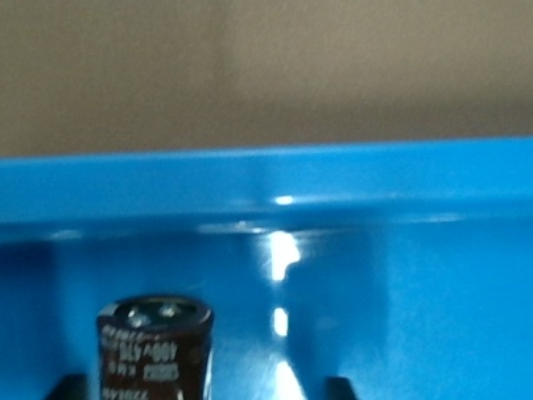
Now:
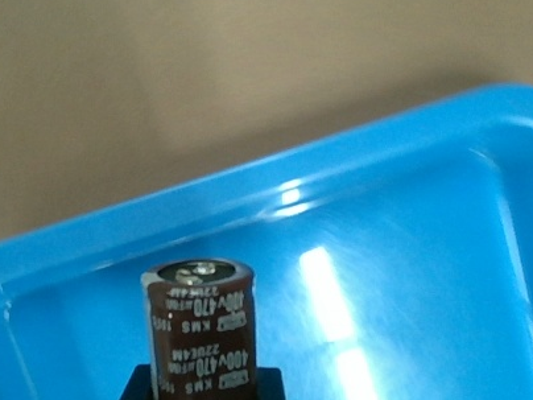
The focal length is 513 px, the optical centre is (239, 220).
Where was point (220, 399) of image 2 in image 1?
moved
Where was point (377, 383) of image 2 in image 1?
out of view
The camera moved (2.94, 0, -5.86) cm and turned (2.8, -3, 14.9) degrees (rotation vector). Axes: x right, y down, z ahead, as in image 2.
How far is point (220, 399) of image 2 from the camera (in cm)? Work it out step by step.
Match in image 1: it moved, so can't triangulate
Estimated depth ≈ 12.9 cm
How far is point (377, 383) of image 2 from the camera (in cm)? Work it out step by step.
Match in image 1: out of view, so can't triangulate
Estimated depth ≈ 22.3 cm
